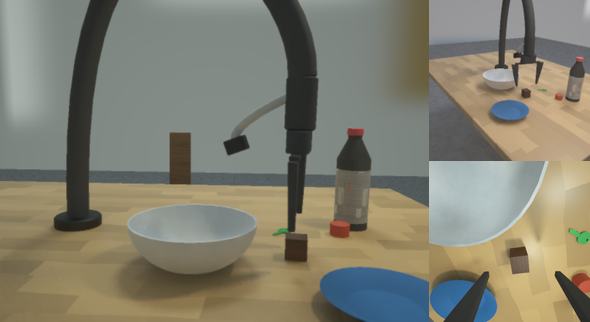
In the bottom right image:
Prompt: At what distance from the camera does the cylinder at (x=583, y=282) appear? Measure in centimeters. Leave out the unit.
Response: 17.4

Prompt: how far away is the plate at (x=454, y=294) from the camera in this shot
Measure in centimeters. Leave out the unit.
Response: 22.0

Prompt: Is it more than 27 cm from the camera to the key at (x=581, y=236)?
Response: No

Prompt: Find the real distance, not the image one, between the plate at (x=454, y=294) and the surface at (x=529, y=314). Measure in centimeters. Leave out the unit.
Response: 20.0

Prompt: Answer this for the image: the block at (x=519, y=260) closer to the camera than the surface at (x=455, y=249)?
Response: Yes

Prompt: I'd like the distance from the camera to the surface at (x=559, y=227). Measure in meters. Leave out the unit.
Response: 0.159

